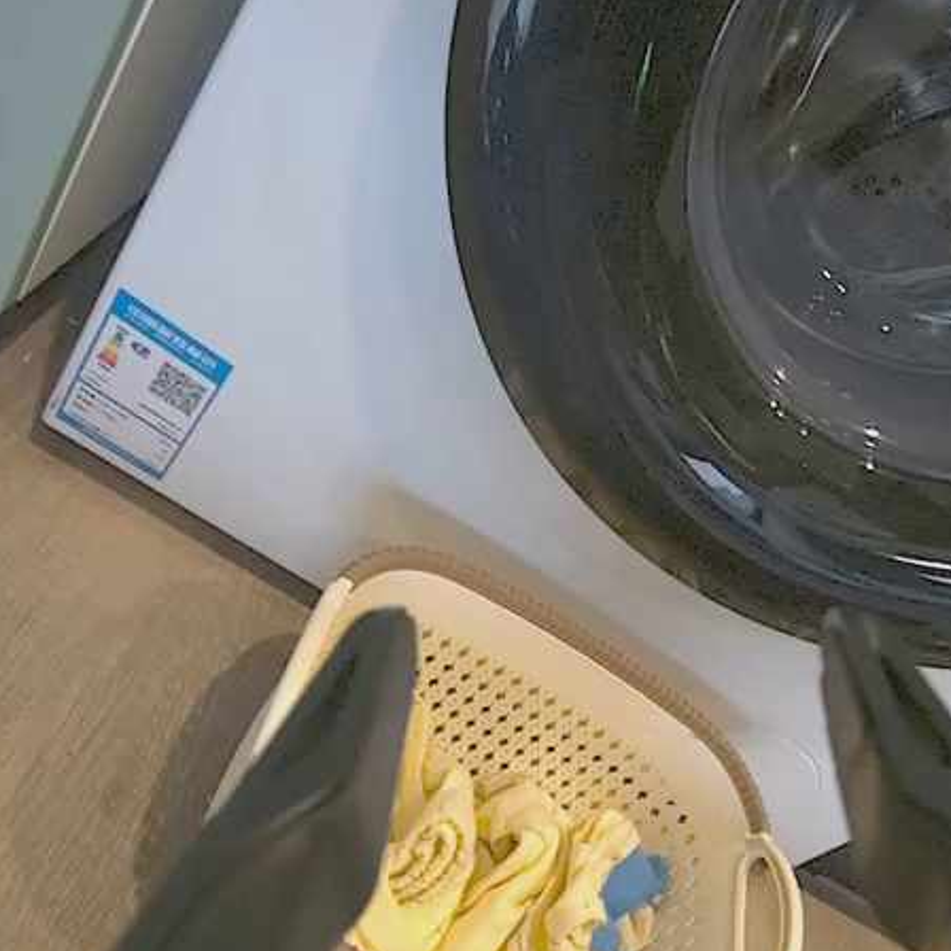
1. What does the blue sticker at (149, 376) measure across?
6.9 cm.
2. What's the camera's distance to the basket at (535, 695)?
62.2 cm.
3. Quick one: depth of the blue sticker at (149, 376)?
56.8 cm.
